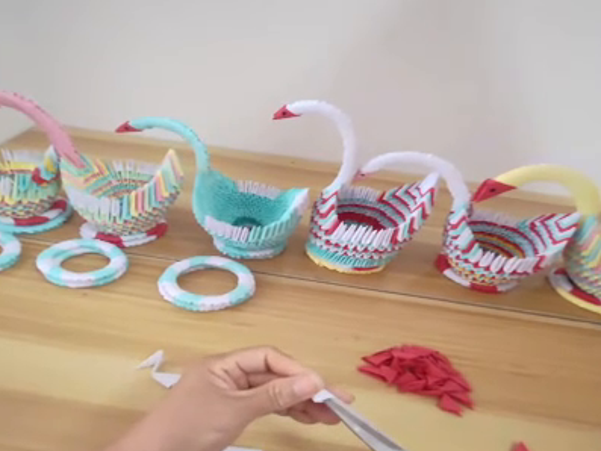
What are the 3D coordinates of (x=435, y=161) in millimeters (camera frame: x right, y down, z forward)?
(133, -83, 492)

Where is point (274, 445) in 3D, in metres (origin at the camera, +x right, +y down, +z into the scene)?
(-0.019, 0.210, 0.330)

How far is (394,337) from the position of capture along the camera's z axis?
1.549ft

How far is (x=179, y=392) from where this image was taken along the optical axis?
26.3 centimetres

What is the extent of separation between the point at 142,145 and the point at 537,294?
554mm

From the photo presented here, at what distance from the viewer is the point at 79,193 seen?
0.50m

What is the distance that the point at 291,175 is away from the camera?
2.849 ft

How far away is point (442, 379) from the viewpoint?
1.352 feet

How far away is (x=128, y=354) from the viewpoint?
39.4cm

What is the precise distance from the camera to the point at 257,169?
85.8 centimetres

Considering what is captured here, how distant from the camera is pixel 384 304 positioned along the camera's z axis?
0.53 metres

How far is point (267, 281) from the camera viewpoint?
1.774 ft

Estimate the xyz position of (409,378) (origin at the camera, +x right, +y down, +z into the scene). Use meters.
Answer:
(0.094, 0.177, 0.411)
